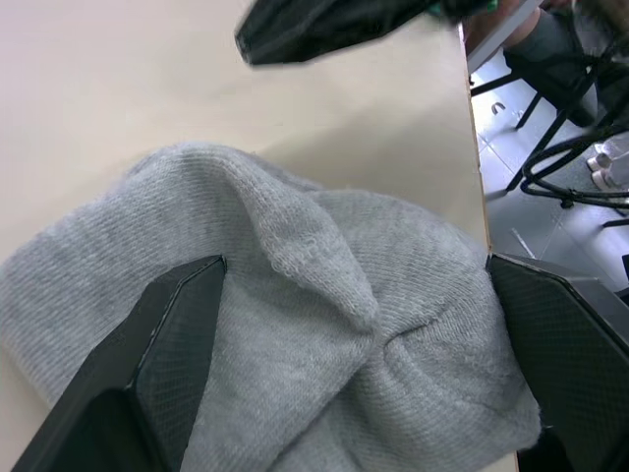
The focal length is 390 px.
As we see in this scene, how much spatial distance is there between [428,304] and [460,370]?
0.051ft

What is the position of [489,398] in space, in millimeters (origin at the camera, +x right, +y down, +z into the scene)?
(38, 36, 84)

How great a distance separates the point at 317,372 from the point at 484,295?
0.138ft

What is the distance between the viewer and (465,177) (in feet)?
0.637

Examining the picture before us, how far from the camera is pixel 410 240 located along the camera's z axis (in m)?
0.098

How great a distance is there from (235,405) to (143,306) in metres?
0.029

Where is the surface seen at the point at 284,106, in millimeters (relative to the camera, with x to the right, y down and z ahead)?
(-12, -53, 158)

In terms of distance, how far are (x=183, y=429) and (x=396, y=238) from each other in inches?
2.49

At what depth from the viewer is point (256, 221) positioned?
0.089m

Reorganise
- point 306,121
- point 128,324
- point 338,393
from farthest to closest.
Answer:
1. point 306,121
2. point 338,393
3. point 128,324

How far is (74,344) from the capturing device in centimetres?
7.9

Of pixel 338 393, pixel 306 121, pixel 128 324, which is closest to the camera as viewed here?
pixel 128 324

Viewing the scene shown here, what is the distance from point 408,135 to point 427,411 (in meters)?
0.138

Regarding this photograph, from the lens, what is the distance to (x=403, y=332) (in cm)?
9.0

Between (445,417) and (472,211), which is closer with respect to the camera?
(445,417)

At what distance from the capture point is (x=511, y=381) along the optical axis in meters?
0.085

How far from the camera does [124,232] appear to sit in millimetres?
88

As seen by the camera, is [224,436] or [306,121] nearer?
[224,436]

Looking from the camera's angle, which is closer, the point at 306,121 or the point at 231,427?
the point at 231,427

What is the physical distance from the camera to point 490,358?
8.5cm

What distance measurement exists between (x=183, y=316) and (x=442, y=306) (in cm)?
5.7

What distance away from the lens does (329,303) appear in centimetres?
8.8

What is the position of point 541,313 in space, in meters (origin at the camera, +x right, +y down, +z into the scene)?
(0.045, 0.015, 0.077)
